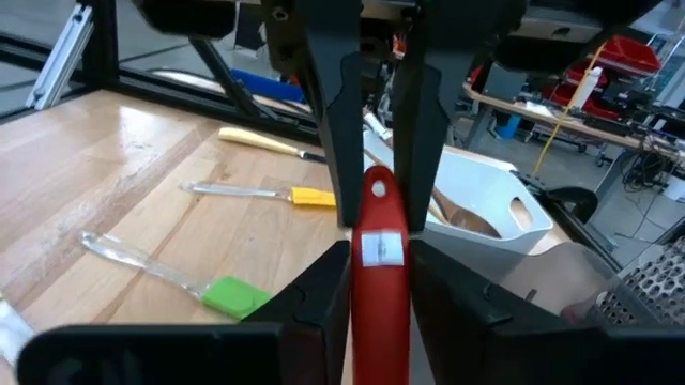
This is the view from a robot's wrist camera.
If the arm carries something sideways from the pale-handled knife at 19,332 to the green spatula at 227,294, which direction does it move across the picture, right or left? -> right
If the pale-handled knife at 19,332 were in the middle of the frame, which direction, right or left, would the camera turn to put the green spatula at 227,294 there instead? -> right
